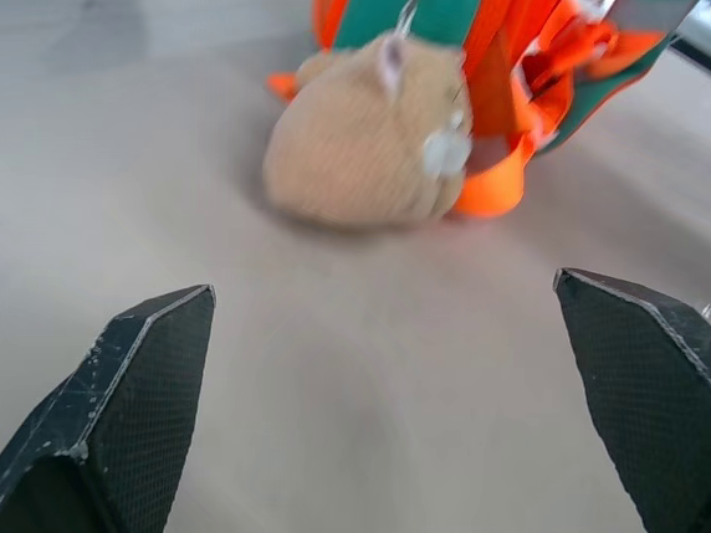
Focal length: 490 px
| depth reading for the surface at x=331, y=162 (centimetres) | 17.3 |
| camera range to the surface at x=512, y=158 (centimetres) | 21.3 |
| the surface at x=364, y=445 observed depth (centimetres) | 14.3 |
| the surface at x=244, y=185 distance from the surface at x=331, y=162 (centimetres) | 4.4 |
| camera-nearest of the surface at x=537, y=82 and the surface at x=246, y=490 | surface at x=246, y=490 |
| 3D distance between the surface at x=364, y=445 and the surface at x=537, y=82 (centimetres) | 19.3 |
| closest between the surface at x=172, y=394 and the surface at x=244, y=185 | surface at x=172, y=394 |
